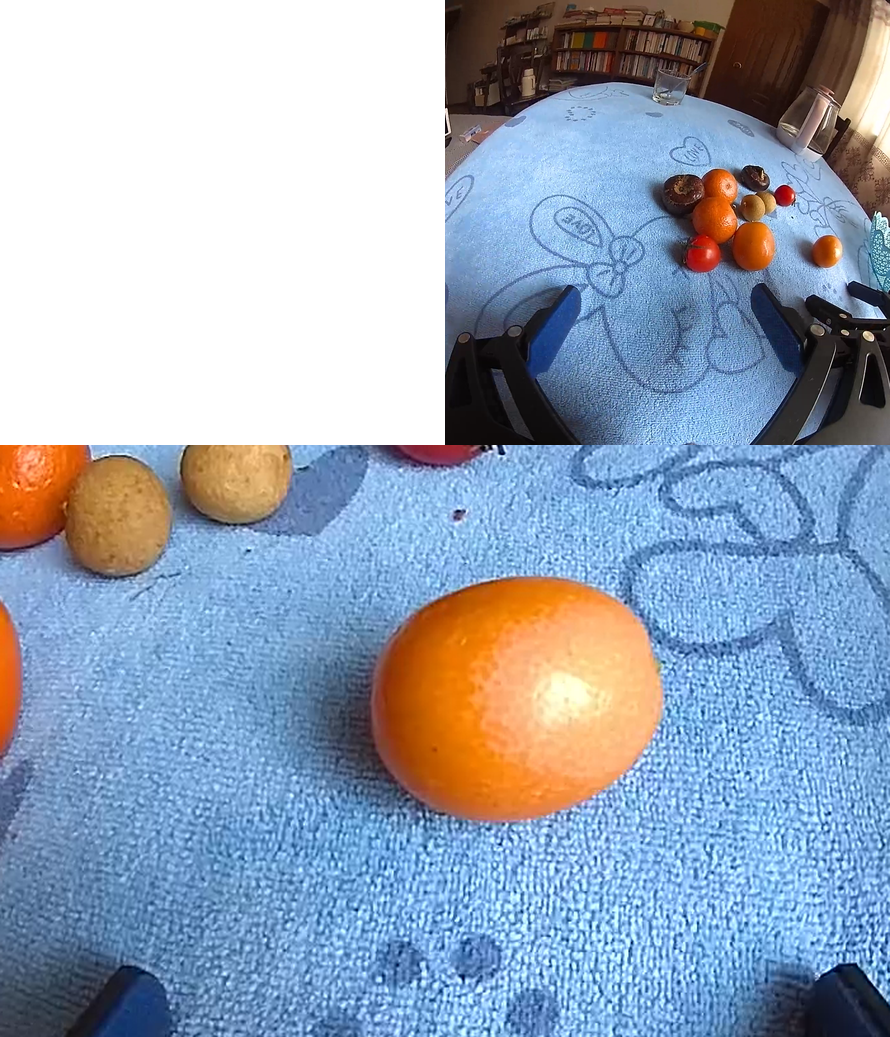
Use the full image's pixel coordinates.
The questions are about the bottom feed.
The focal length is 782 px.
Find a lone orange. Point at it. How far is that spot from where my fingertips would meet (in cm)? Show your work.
Where the fingertips would meet: pixel (488, 971), depth ≈ 12.9 cm
Lone orange: pixel (517, 696), depth ≈ 10.5 cm
Forward = object depth − fingertip depth = 10.5 − 12.9 = -2.4 cm
Right of the fingertips ≈ 0.4 cm
Down from the fingertips ≈ -4.5 cm
Straight-line distance = √(forward² + right² + down²) = √((-2.4)² + 0.4² + (-4.5)²) = 5.1 cm
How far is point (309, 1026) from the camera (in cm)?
10.8
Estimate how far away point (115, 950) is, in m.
0.114
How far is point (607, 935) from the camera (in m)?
0.114
